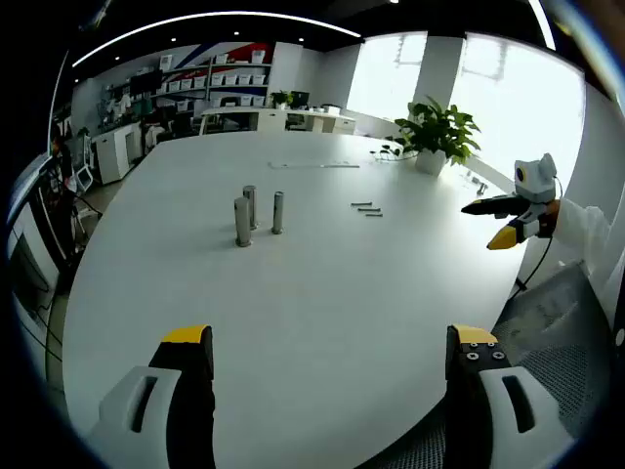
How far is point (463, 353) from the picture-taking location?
0.068m

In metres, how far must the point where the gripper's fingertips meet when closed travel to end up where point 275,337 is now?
0.089

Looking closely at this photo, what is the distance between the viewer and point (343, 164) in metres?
0.635

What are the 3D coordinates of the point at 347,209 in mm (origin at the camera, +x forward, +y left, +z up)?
(400, -42, 56)

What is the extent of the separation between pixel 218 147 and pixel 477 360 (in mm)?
835

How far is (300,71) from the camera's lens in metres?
4.011

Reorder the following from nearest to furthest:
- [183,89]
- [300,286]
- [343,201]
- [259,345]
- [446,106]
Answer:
[259,345] < [300,286] < [343,201] < [446,106] < [183,89]

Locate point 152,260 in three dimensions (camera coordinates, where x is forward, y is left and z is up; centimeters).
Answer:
(20.8, 23.6, -3.0)

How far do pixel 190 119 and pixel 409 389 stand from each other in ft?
15.887

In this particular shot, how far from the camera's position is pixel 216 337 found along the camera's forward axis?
16.2 cm

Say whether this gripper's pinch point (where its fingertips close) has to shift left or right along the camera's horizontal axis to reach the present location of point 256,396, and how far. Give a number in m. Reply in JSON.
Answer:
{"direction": "left", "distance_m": 0.061}

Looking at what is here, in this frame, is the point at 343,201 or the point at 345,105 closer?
the point at 343,201

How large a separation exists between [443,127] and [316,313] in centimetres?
89.7

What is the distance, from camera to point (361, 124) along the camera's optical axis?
11.262 ft

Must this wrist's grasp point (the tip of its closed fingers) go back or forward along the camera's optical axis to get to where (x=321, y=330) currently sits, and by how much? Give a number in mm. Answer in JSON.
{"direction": "forward", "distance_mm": 79}

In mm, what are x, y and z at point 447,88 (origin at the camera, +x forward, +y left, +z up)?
(1789, -1584, 1943)

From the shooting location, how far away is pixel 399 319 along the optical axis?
217 mm

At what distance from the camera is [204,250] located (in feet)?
0.810

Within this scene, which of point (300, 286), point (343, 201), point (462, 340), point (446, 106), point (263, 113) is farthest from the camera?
point (263, 113)

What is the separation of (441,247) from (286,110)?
297.2cm

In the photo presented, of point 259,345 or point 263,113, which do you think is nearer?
point 259,345

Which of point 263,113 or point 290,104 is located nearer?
point 263,113

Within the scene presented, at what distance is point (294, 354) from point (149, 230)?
298 mm

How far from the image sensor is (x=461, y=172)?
1.190 m

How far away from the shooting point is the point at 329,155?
27.57 inches

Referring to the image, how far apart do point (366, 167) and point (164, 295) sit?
0.665m

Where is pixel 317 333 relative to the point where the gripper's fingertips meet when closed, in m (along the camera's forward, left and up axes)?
(0.075, 0.011, -0.036)
